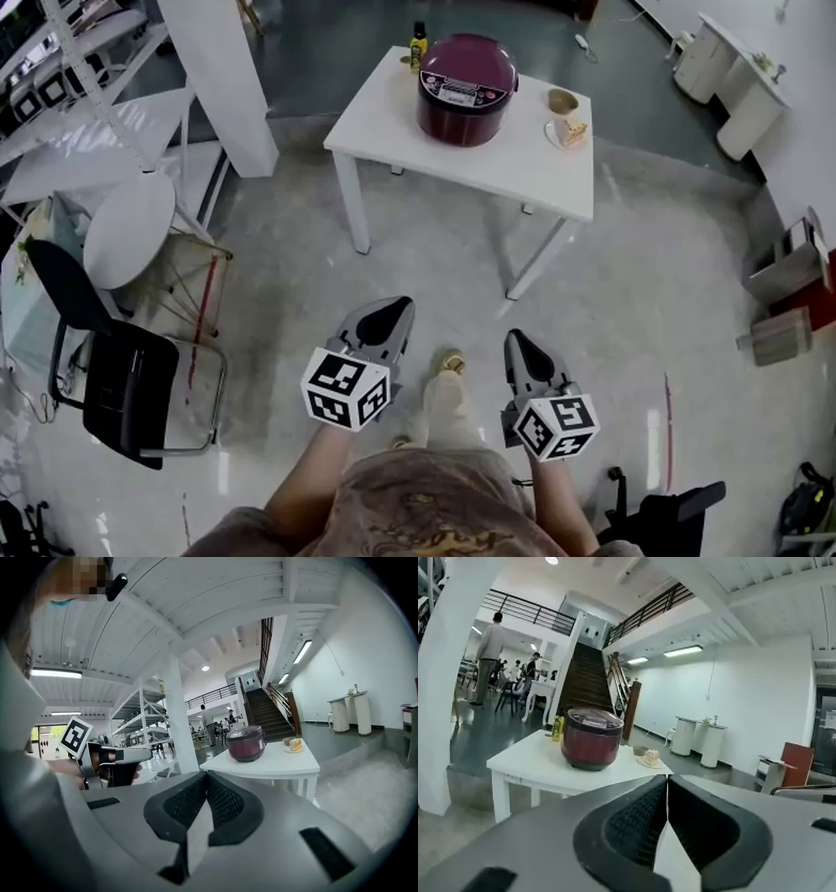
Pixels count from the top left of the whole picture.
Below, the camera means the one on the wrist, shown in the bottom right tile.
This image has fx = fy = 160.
The cooker at x=589, y=739 sits 0.62 m from the camera.
The range from the camera to the spot at x=659, y=645 is 4.13 m.
The spot at x=592, y=690 has a depth from the camera of 4.49 m.
The range from the camera to the spot at x=706, y=692 is 3.23 m.
The distance between the camera and the spot at x=566, y=589 comes out to 5.62 m.
Of the spot at x=554, y=742 and the spot at x=767, y=709, the one nearer the lens is the spot at x=554, y=742.
